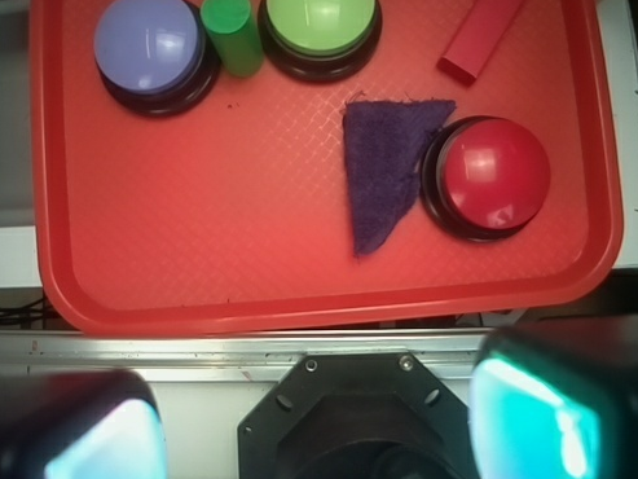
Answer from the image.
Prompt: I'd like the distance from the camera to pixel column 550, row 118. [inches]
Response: ~12.0 in.

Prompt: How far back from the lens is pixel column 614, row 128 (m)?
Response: ~0.296 m.

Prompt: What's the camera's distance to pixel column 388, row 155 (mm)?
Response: ~287 mm.

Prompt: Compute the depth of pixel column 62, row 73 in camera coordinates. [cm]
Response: ~29.8 cm.

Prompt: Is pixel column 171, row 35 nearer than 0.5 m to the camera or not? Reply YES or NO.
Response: YES.

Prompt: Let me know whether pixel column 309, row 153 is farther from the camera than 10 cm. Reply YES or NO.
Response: YES.

